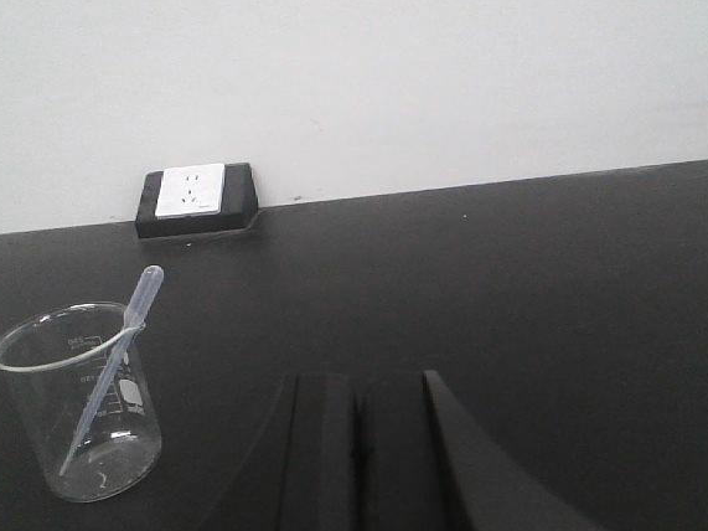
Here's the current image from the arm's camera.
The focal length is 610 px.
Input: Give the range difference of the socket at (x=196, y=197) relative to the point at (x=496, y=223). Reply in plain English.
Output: About 11.2 cm.
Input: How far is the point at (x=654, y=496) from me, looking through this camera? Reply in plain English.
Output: Roughly 31.2 cm.
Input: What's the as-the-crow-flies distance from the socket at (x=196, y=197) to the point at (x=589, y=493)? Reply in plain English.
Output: Estimated: 62.7 cm.
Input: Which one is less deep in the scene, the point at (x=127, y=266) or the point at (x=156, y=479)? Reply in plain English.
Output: The point at (x=156, y=479) is closest.
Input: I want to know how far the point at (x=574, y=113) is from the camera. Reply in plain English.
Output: Depth: 81.2 cm.
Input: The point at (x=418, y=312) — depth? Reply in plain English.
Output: Maybe 52.8 cm.
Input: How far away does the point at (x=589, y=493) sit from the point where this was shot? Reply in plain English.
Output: About 32.0 cm.
